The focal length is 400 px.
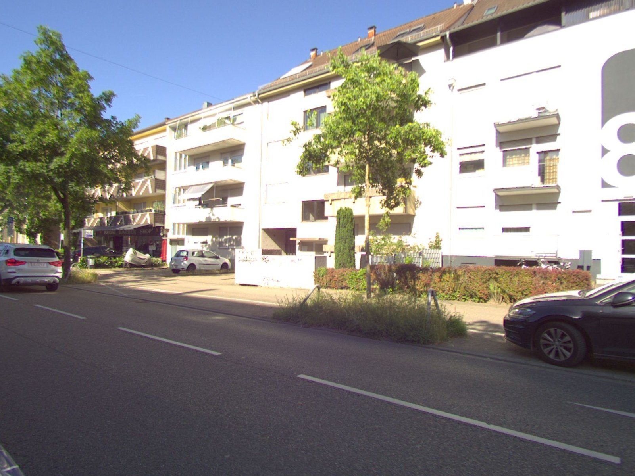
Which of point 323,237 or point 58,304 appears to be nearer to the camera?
point 58,304

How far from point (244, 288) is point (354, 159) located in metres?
10.4

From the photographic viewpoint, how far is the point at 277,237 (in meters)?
27.7

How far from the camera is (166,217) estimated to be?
32393 millimetres

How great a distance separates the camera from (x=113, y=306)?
11024mm

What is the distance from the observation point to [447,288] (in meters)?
11.6

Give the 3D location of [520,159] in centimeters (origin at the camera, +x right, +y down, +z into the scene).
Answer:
(883, -333, 1793)

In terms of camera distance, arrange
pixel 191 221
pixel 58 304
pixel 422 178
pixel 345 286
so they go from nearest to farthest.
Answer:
1. pixel 422 178
2. pixel 58 304
3. pixel 345 286
4. pixel 191 221

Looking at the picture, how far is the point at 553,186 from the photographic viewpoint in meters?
17.1

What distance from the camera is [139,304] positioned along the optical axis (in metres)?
11.6

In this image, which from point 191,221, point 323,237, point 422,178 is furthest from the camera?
point 191,221

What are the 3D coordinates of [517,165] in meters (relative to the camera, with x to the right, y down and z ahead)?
(8.75, -3.10, 18.04)

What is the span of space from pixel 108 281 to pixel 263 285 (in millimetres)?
9505

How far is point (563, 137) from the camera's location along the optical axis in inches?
657

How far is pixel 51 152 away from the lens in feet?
55.3

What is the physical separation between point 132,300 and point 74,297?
240 centimetres

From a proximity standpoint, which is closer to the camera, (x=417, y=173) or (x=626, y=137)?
(x=417, y=173)

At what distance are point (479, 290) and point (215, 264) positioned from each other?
17.2 metres

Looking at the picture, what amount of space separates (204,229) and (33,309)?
808 inches

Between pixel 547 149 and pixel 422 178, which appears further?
pixel 547 149

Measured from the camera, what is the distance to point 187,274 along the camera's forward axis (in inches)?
893

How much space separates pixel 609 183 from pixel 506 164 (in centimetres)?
414

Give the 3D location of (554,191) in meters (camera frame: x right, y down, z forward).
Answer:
(9.25, -1.77, 16.14)
